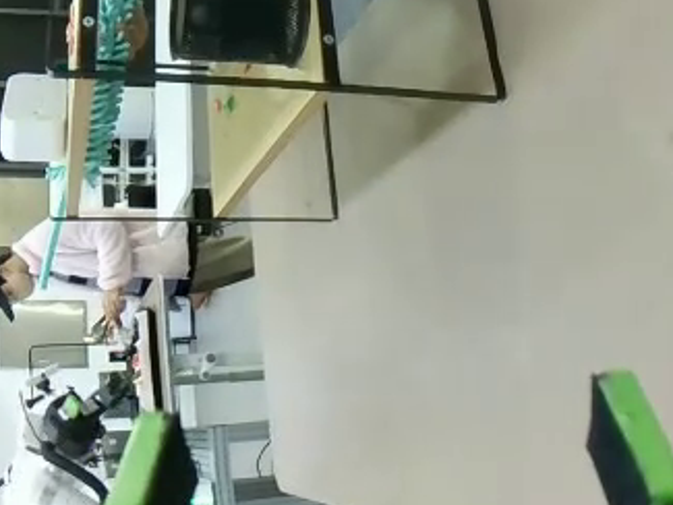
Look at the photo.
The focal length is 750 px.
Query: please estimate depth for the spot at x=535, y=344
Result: The spot at x=535, y=344 lies at roughly 57.2cm from the camera.
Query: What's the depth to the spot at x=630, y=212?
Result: The spot at x=630, y=212 has a depth from the camera of 46.6cm.
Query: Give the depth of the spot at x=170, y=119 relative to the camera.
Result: Along the camera's viewing axis, the spot at x=170, y=119 is 240.3cm out.
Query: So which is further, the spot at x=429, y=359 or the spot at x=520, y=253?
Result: Of the spot at x=429, y=359 and the spot at x=520, y=253, the one with the larger depth is the spot at x=429, y=359.
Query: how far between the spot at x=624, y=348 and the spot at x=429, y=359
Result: The spot at x=624, y=348 and the spot at x=429, y=359 sit about 28.5cm from each other.
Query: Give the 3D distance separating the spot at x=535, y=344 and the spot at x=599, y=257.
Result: Measured in 3D, the distance from the spot at x=535, y=344 to the spot at x=599, y=257 is 10.5cm.
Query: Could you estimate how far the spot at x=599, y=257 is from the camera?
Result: Seen from the camera, the spot at x=599, y=257 lies at a depth of 49.8cm.
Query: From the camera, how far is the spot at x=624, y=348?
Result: The distance between the lens and the spot at x=624, y=348 is 47.7cm.
